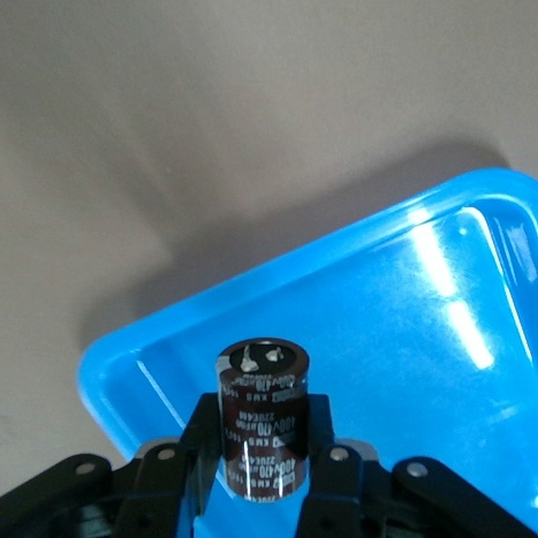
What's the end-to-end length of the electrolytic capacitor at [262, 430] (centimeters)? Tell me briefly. About 5.2 cm, I think.
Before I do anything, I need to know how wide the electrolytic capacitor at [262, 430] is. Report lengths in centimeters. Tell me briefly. My estimate is 2.7 cm.
